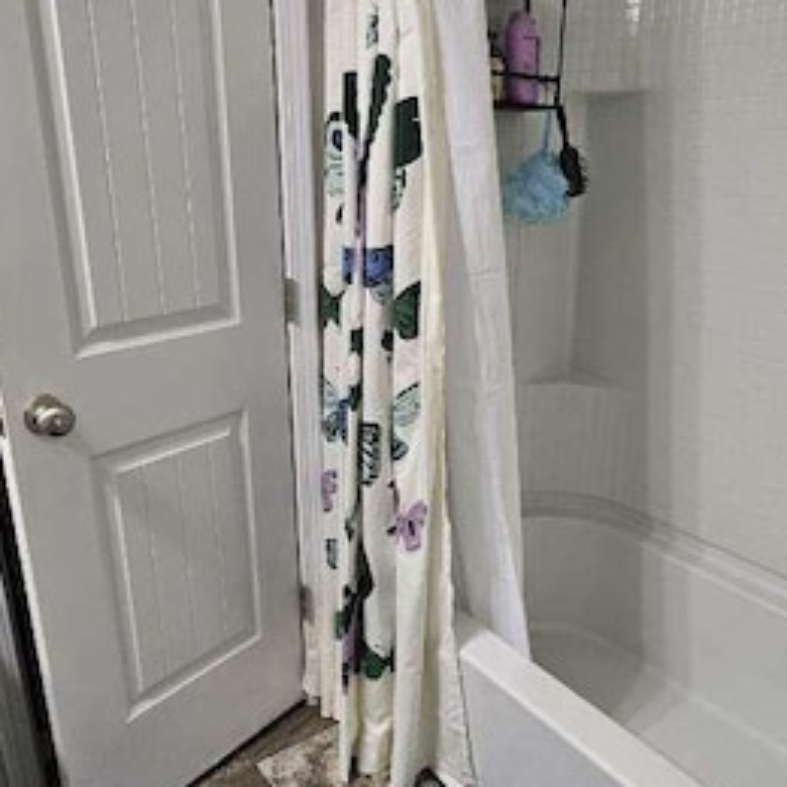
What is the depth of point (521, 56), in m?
1.577
